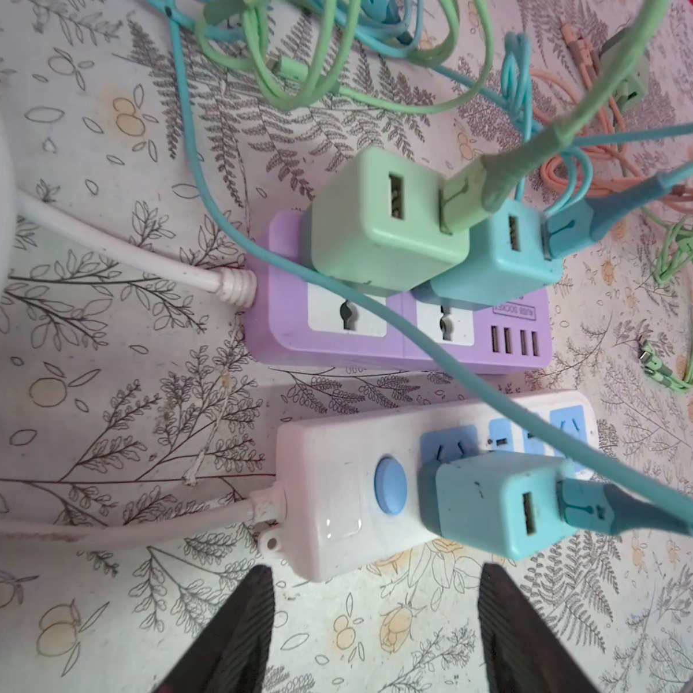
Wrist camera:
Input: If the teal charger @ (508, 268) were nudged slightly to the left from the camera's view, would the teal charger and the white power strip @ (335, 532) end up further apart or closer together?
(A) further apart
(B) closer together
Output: B
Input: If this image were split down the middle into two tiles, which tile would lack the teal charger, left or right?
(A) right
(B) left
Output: B
